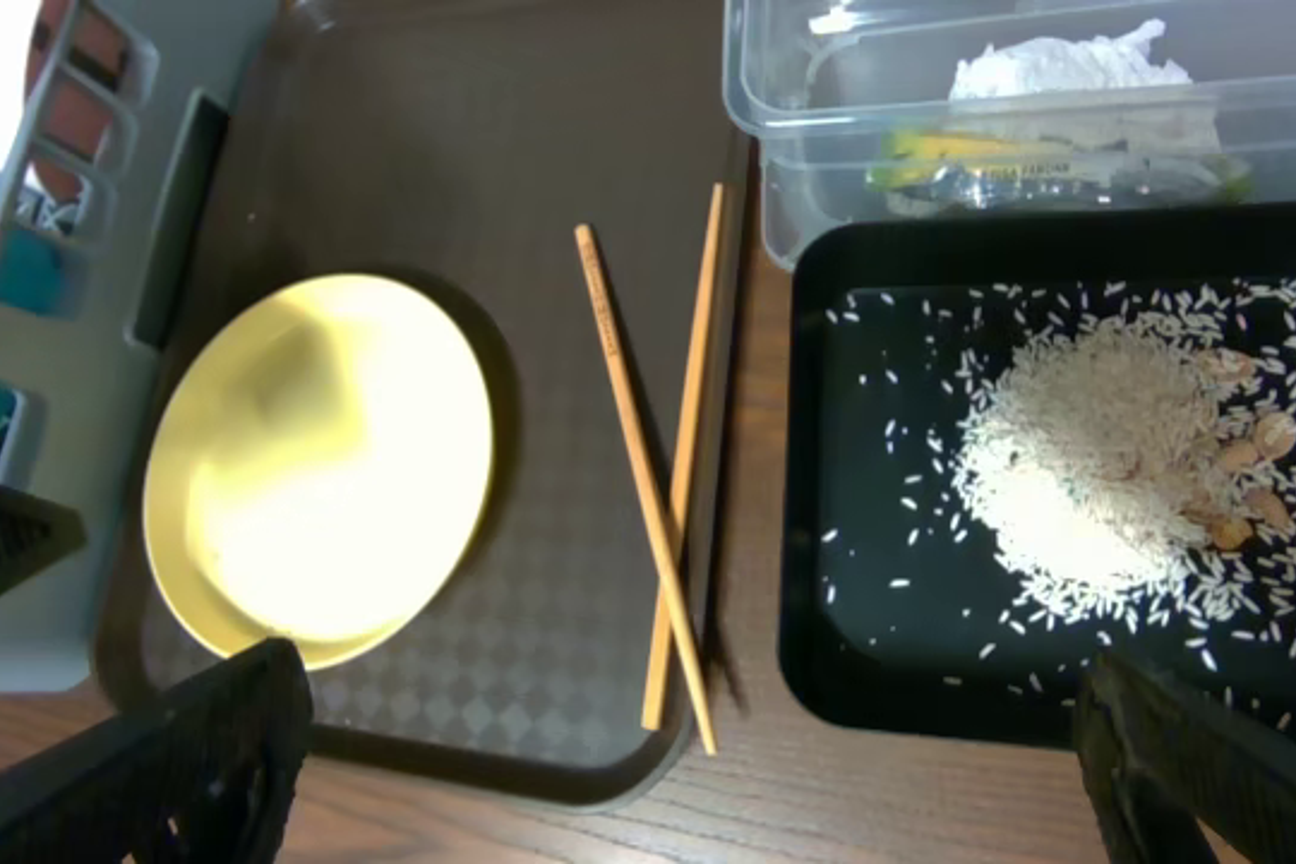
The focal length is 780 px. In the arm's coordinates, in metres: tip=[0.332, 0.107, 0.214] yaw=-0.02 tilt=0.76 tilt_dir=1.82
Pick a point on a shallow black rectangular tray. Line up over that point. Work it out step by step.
Shallow black rectangular tray: pixel (877, 639)
Spot straight below the gripper: (824, 680)
Error right in the image ≈ 0.021 m
Error up in the image ≈ 0.015 m
Image right, in the arm's axes = (cos(yaw), sin(yaw)) = (cos(-0.02), sin(-0.02)) = (1.000, -0.020)
Image up, in the arm's axes = (-sin(yaw), cos(yaw)) = (0.020, 1.000)
Move = error right × image right + error up × image up = 0.021 × (1.000, -0.020) + 0.015 × (0.020, 1.000) = (0.021, 0.015) m
New position = tip + move = (0.332, 0.107) + (0.021, 0.015) = (0.353, 0.122) m
Distance to move = √(0.021² + 0.015²) = 0.026 m
Already lined up (within 0.02 m)? 0.026 ≥ 0.02, so no
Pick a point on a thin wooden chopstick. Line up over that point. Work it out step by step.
Thin wooden chopstick: pixel (654, 512)
Spot straight below the gripper: (824, 680)
Error right in the image ≈ -0.066 m
Error up in the image ≈ 0.067 m
Image right, in the arm's axes = (cos(yaw), sin(yaw)) = (cos(-0.02), sin(-0.02)) = (1.000, -0.020)
Image up, in the arm's axes = (-sin(yaw), cos(yaw)) = (0.020, 1.000)
Move = error right × image right + error up × image up = -0.066 × (1.000, -0.020) + 0.067 × (0.020, 1.000) = (-0.065, 0.068) m
New position = tip + move = (0.332, 0.107) + (-0.065, 0.068) = (0.267, 0.175) m
Distance to move = √((-0.065)² + 0.068²) = 0.094 m
Already lined up (within 0.02 m)? 0.094 ≥ 0.02, so no
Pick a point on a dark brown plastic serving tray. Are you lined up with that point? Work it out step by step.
Dark brown plastic serving tray: pixel (452, 128)
Spot straight below the gripper: (824, 680)
Error right in the image ≈ -0.182 m
Error up in the image ≈ 0.277 m
Image right, in the arm's axes = (cos(yaw), sin(yaw)) = (cos(-0.02), sin(-0.02)) = (1.000, -0.020)
Image up, in the arm's axes = (-sin(yaw), cos(yaw)) = (0.020, 1.000)
Move = error right × image right + error up × image up = -0.182 × (1.000, -0.020) + 0.277 × (0.020, 1.000) = (-0.176, 0.281) m
New position = tip + move = (0.332, 0.107) + (-0.176, 0.281) = (0.156, 0.388) m
Distance to move = √((-0.176)² + 0.281²) = 0.332 m
Lined up (within 0.02 m)? 0.332 ≥ 0.02, so no
